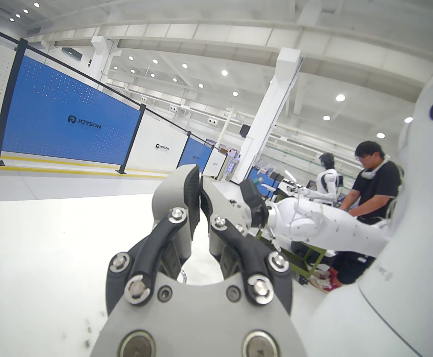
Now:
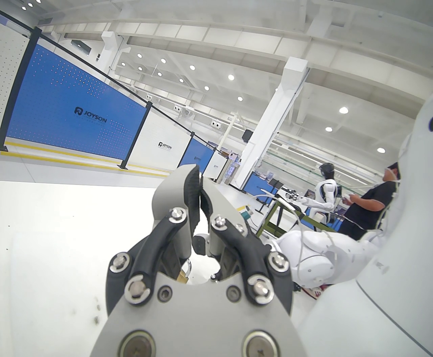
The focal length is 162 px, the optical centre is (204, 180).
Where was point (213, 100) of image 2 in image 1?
[208, 98]
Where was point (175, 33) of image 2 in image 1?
[165, 33]
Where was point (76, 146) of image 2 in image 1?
[73, 155]
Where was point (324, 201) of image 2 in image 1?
[326, 192]
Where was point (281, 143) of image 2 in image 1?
[279, 136]
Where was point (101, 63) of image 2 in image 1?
[93, 68]
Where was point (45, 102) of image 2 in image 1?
[38, 114]
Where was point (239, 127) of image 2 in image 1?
[236, 123]
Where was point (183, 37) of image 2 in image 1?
[173, 36]
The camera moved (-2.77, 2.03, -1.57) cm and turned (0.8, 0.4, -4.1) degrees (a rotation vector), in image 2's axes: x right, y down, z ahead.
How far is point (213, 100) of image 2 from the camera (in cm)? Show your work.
Same point in image 1: (208, 98)
Lens distortion: small
Without the rotation = (208, 98) rotated by (-0.8, -0.4, 4.1) degrees = (213, 101)
Disparity in y = 101 - 100 = 1 px, too small to triangulate
Depth by eye ≈ 757.5 cm
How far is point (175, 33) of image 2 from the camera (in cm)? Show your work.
Same point in image 1: (165, 33)
Lens distortion: too large to triangulate
Depth by eye ≈ 529.4 cm
